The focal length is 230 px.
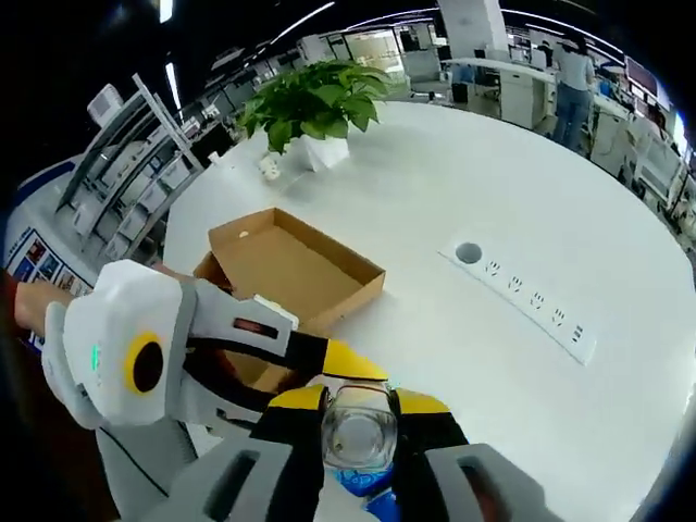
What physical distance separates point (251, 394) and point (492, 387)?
0.830ft

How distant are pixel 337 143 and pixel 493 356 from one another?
0.575m

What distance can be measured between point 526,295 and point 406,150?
0.454 metres

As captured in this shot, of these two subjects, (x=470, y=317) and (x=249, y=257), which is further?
(x=249, y=257)

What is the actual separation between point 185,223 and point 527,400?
1154mm

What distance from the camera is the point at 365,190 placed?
1.519 feet

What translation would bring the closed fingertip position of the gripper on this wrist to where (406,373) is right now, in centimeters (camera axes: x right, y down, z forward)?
(4.7, 5.8, 13.3)

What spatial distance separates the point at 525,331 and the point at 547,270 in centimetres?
11.1

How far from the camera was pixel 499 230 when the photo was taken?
32.3 cm

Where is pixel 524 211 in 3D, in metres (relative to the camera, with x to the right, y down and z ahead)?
(0.304, -0.127, 0.326)

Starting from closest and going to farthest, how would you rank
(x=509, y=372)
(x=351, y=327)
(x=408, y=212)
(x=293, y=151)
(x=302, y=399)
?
(x=302, y=399)
(x=509, y=372)
(x=351, y=327)
(x=408, y=212)
(x=293, y=151)

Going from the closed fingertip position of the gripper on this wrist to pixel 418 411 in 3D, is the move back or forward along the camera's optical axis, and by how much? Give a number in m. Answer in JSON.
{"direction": "back", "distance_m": 0.051}

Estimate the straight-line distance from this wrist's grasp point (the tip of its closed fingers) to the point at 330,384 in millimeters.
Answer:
112

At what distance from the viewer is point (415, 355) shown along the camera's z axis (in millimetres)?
269

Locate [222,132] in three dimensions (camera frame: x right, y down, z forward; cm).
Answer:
(-147.7, -161.6, 177.2)

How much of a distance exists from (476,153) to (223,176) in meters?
1.040

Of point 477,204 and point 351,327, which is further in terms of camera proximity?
point 477,204

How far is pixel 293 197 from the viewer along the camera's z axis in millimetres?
534

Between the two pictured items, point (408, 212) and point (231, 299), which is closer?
point (231, 299)

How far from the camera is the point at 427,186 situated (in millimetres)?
420

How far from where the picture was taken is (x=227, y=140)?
1.851m

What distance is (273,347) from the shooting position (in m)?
0.115

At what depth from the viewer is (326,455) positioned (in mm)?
68

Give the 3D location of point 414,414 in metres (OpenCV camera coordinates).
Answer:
(0.021, 0.051, 0.075)

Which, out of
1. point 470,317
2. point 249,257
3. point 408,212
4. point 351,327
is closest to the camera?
point 470,317

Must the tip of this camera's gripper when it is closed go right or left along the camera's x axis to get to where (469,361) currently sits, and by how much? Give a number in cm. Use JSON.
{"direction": "right", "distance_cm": 12.3}

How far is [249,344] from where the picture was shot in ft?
0.363
